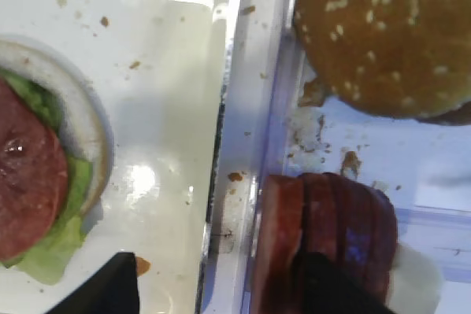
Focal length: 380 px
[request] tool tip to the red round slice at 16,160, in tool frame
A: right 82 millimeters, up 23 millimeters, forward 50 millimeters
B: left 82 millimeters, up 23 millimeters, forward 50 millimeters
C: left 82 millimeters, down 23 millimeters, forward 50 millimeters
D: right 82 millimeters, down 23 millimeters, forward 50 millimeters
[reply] B
